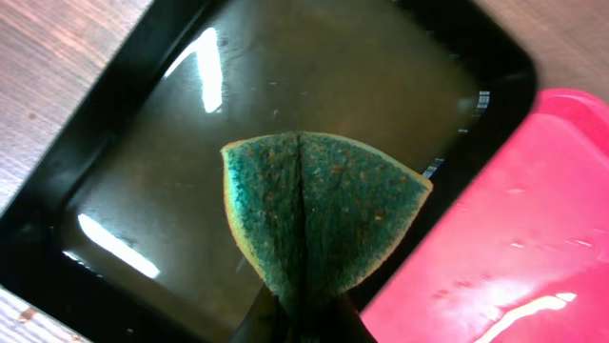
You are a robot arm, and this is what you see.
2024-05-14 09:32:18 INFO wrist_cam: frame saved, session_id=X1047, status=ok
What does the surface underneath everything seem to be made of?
Wood, or something with a wood-grain finish.

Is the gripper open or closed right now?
It looks closed, pinching the green piece at the bottom of the view.

Check: the spot at column 183, row 313 nearer than 100 millimeters to camera? (yes/no)
No.

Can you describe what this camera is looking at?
A dark green, slightly fuzzy piece with a lighter edge fans out at the bottom centre, with dark gripper parts below it. Behind it is a shiny black tray sitting on a wood-grain surface. A glossy bright pink object fills the lower right side.

Depth to the folded green sponge at column 319, row 214, please. Give it in mm.
74

Between the spot at column 523, row 191 and the spot at column 166, row 252, what's the distance? Give it in mm.
249

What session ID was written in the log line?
X1047

What is the true 3D distance from the spot at column 389, row 188 to the folded green sponge at column 319, row 214? Give it in mm.
19

